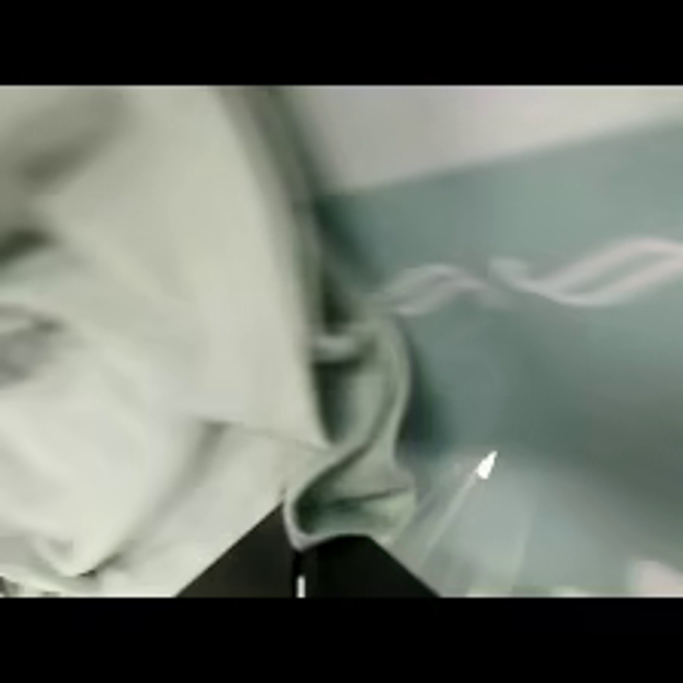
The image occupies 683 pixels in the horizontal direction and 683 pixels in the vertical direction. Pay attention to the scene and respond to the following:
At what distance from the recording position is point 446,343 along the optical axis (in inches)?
4.98

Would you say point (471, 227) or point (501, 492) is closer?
point (471, 227)

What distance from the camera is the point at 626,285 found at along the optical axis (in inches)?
3.87

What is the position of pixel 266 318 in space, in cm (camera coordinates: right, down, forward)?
(-0.6, -1.2, 13.3)

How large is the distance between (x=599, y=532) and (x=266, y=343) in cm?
7.1

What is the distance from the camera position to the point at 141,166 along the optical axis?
0.131 metres

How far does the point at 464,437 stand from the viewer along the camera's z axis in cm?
13.7

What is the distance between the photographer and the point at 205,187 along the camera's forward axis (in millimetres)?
126

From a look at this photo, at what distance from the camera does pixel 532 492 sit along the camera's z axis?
134mm

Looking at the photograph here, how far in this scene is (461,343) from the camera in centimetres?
12.4

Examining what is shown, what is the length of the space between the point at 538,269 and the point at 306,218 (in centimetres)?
4.2

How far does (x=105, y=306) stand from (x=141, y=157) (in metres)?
0.039

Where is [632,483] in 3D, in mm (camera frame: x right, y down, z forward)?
(57, 17, 118)

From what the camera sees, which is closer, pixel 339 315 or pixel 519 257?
pixel 519 257

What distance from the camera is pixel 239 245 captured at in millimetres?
128

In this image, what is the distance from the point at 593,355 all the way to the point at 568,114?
0.124 ft

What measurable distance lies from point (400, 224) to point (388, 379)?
0.032 m

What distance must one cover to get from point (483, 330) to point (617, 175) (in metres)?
0.036

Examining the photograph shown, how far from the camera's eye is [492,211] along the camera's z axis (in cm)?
10.4

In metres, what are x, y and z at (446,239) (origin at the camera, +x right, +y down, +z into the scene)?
(0.024, -0.023, 0.113)

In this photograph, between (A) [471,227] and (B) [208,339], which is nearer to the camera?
(A) [471,227]
